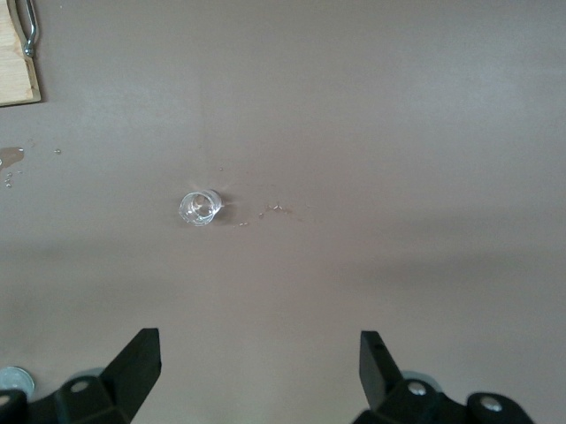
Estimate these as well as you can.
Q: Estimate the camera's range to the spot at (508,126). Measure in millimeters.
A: About 508 mm from the camera.
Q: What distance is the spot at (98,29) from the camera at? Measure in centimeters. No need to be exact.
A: Its depth is about 49 cm.
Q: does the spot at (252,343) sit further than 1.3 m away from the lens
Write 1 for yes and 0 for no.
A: 0
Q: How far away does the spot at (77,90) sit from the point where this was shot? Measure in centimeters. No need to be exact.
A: Close to 51 cm.
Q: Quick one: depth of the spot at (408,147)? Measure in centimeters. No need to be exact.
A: 52 cm or so.
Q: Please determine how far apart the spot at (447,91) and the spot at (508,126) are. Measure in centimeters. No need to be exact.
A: approx 11 cm
